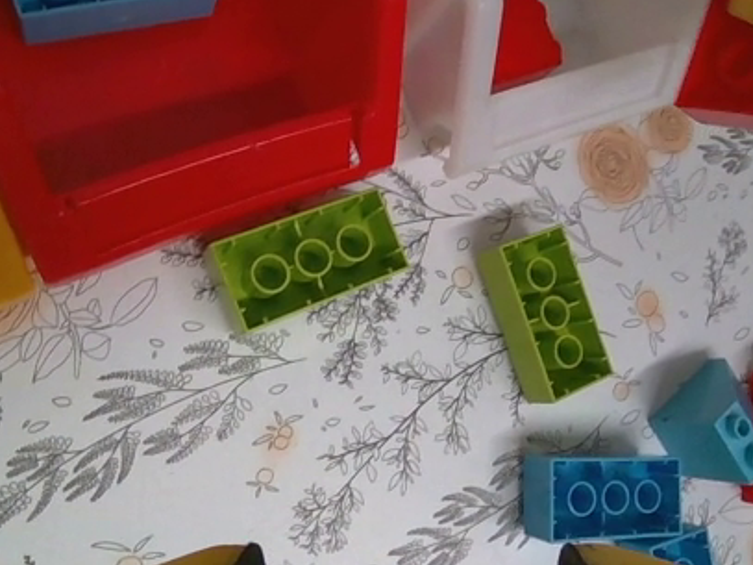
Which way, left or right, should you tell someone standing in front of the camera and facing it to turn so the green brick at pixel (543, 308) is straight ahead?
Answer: Left.
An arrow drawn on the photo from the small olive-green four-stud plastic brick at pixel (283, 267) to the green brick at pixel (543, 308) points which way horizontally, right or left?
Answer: Right.
